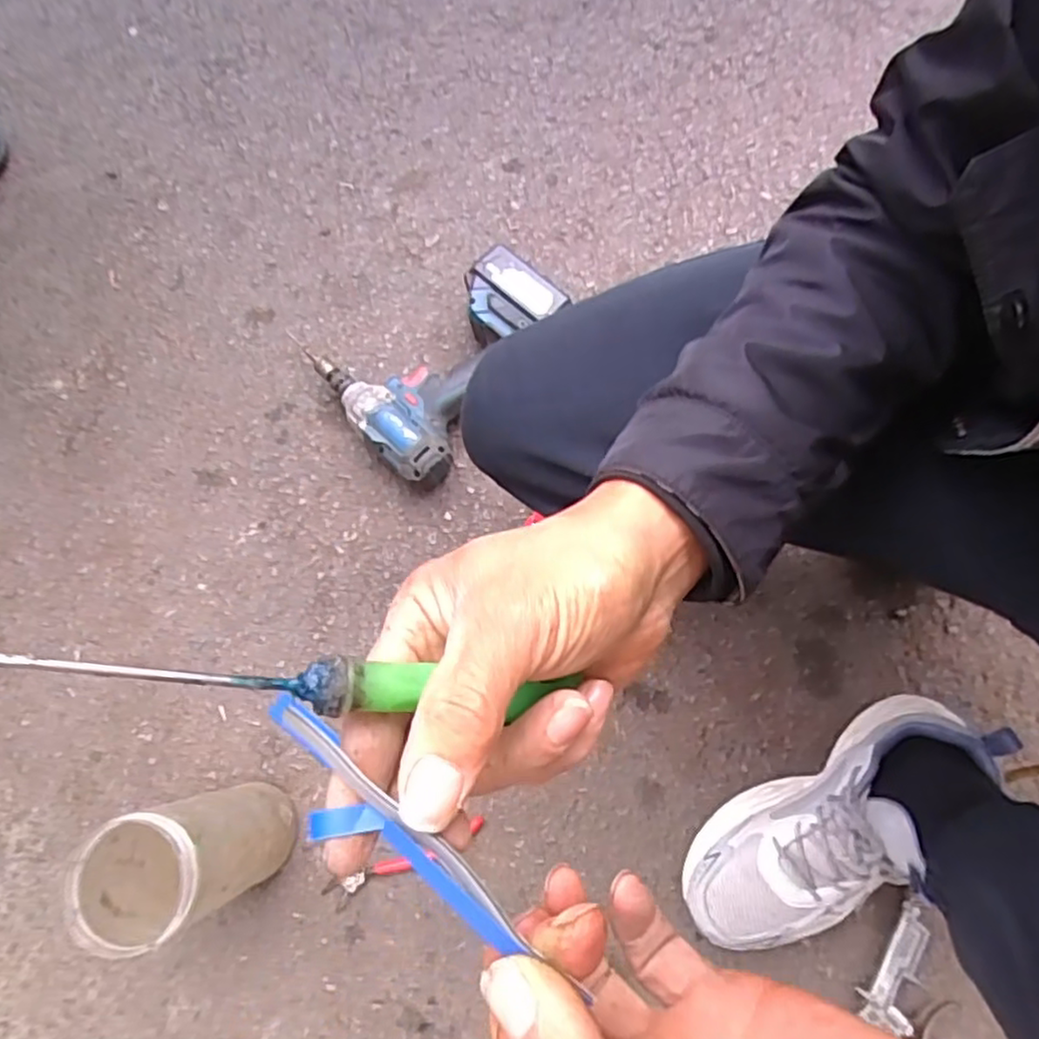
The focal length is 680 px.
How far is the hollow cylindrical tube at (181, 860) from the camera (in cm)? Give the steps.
Edge pixels: (67, 927), (286, 792)
True span ≈ 20.0 cm
Span in the image = sqrt((286 - 67)^2 + (927 - 792)^2) = 257 px
Distance from the camera = focal length * true span / span in the image = 680 * 20.0 / 257 = 52.9 cm
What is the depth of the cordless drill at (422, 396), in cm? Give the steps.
Edge pixels: (521, 257), (368, 448)
True span ≈ 25.3 cm
Span in the image = sqrt((521 - 368)^2 + (448 - 257)^2) = 245 px
Distance from the camera = focal length * true span / span in the image = 680 * 25.3 / 245 = 70.2 cm
